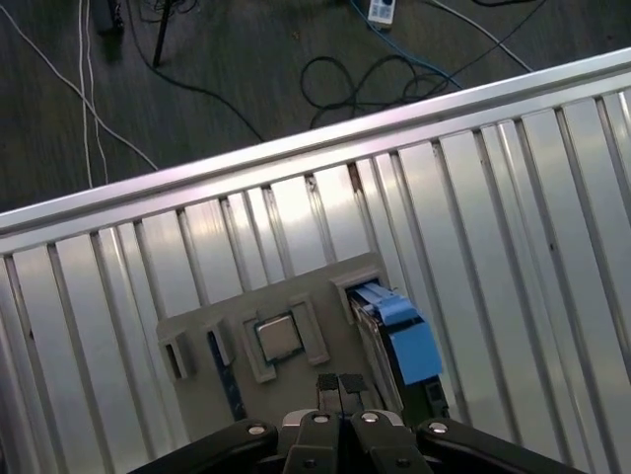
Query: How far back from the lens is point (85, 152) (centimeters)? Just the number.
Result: 118.5
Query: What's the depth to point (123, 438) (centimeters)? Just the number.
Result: 34.5
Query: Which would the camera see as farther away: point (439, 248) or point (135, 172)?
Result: point (135, 172)
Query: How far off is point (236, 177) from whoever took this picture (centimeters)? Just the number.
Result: 35.4
